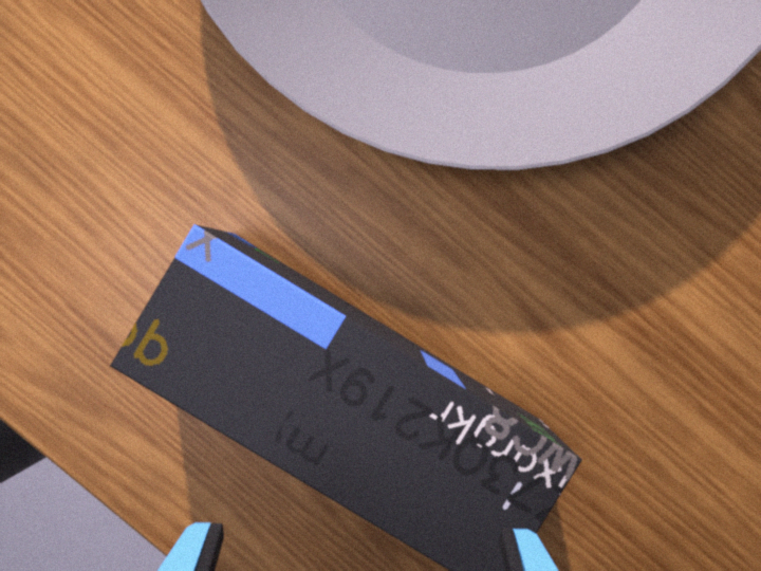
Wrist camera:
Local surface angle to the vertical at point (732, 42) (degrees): 55
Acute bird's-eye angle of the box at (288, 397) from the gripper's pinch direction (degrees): 30
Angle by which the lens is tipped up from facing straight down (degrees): 2
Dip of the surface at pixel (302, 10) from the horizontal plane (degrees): 30
